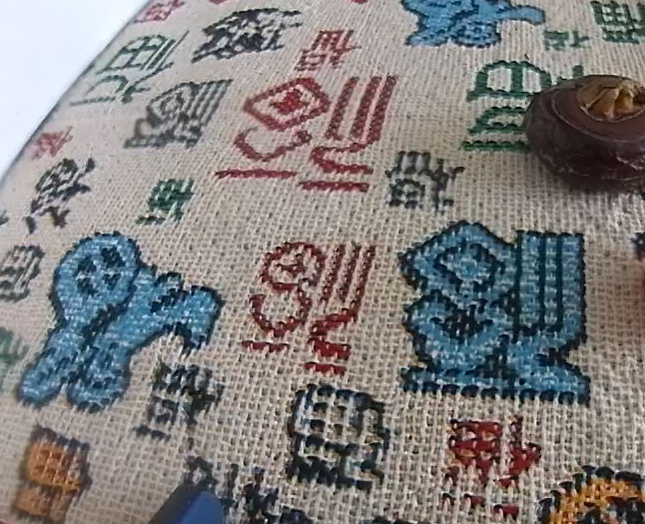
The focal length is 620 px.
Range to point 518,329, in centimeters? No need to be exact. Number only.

13

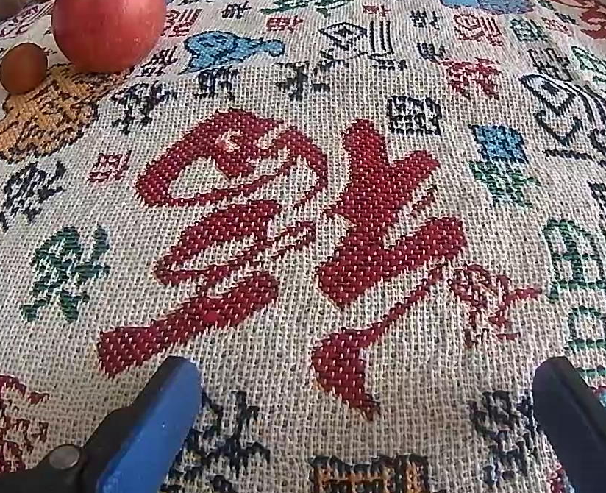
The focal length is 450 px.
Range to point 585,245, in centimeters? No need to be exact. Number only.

14

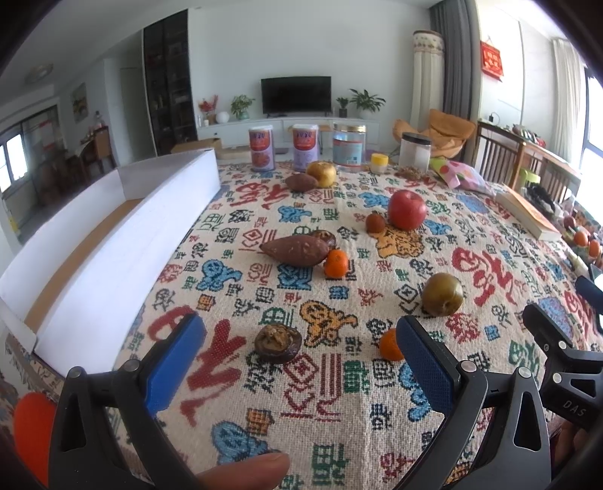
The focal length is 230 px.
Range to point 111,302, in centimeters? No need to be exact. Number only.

18

